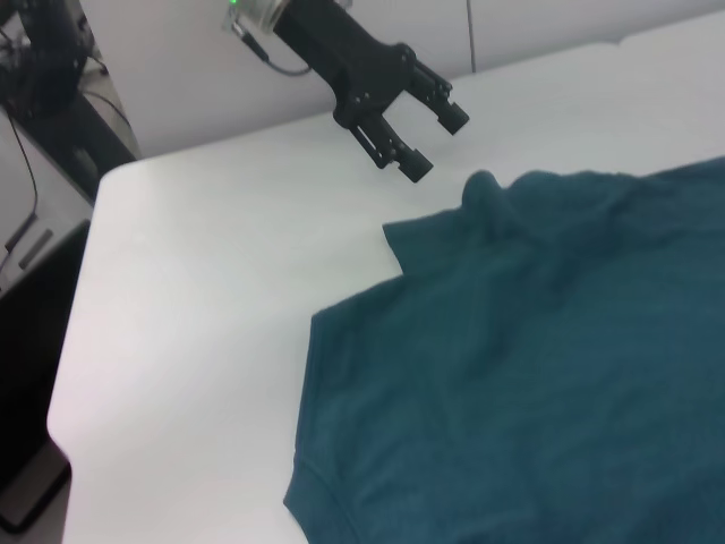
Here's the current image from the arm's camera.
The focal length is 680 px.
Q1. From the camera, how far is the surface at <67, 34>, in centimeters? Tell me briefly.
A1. Along the camera's viewing axis, the surface at <67, 34> is 137.5 centimeters out.

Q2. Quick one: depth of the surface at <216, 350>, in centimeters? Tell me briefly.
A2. The distance between the lens and the surface at <216, 350> is 47.0 centimeters.

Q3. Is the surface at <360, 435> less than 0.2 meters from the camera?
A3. Nope

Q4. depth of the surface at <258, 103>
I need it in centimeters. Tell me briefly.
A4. The surface at <258, 103> lies at roughly 77.2 centimeters from the camera.

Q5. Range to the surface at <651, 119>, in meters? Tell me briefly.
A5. From the viewpoint of this photo, the surface at <651, 119> is 0.612 meters away.

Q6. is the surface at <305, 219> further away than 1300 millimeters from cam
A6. Nope

